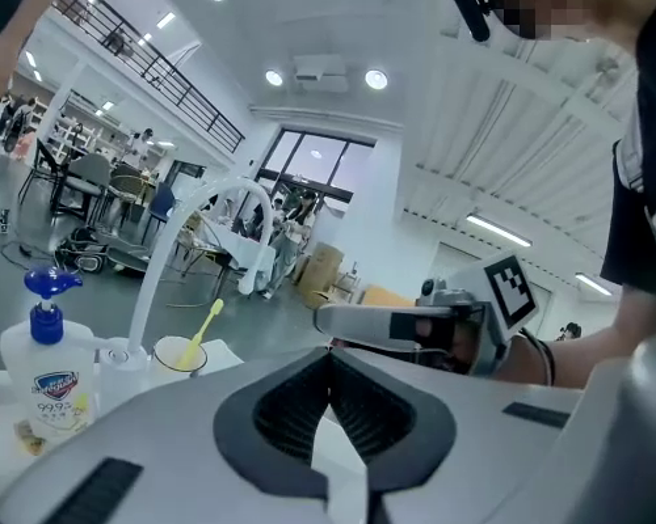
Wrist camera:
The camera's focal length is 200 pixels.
Query: Point to the cup, then give the depth in meters.
Result: (177,356), 0.2 m
Query: Please report the distance between the lens and pixel (413,143). No need to be exact.
Result: ~1.9 m
Query: Measured from the camera, is pixel (412,245) farther than pixel (479,197)? True or false?
Result: true
